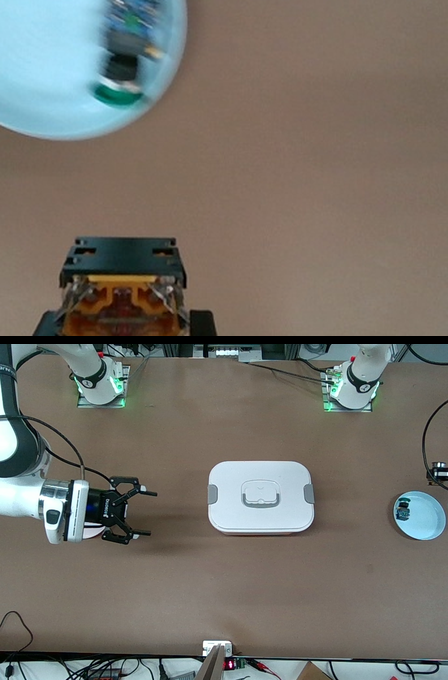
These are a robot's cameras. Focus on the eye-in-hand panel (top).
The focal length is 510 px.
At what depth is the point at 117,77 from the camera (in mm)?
337

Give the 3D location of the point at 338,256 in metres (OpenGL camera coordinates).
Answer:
(0.101, -0.079, -0.474)

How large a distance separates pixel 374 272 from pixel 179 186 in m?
0.202

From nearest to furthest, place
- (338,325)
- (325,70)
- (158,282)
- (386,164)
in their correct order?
(158,282) < (325,70) < (386,164) < (338,325)

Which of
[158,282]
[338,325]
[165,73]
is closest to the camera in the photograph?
[158,282]

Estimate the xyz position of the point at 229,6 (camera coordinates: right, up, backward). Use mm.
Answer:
(4, 111, -348)

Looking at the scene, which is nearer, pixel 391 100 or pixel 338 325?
pixel 391 100

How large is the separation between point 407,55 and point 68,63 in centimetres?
24.5

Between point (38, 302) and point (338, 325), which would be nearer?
point (38, 302)

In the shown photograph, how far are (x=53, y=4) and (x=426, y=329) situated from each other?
0.459 m

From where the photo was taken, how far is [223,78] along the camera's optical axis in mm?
375

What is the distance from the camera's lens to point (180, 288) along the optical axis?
14.0 cm

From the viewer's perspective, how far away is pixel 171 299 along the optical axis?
5.40 inches

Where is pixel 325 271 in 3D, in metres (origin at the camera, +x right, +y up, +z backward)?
(0.091, -0.095, -0.484)

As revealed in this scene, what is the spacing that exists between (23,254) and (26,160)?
0.103 m

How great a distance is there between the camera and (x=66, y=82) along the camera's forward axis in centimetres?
36.4

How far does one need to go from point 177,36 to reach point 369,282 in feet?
0.974

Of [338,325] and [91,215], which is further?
[338,325]

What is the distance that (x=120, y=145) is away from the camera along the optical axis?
0.399 metres

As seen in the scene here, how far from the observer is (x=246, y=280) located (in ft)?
1.586

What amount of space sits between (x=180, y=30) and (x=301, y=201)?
18.0 cm

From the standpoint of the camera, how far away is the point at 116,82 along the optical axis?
33.9 cm

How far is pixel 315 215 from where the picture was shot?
0.448 meters
